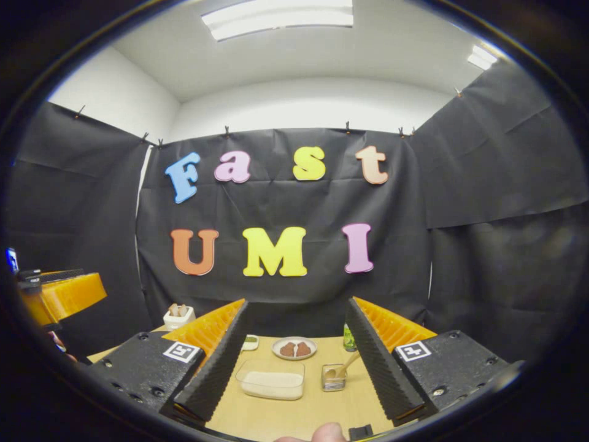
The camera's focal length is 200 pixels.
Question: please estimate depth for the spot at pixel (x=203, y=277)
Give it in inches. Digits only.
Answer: 41.0

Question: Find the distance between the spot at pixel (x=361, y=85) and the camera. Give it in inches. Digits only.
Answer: 65.3

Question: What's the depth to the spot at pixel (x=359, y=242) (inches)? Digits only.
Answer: 42.8

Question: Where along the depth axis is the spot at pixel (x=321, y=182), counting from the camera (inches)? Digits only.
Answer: 46.7

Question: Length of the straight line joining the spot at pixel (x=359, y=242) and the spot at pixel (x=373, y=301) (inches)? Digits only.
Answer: 16.0

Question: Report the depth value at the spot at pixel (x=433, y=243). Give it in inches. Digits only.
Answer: 39.0

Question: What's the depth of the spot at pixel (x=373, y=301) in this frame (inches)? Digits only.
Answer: 39.5

